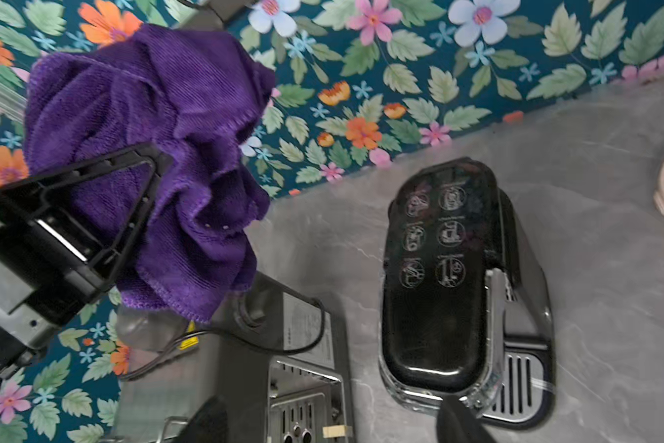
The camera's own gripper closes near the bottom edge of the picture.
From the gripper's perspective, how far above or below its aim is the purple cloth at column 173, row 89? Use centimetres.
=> up 7 cm
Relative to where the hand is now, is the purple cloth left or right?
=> left
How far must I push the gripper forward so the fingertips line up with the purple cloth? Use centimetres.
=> approximately 12 cm
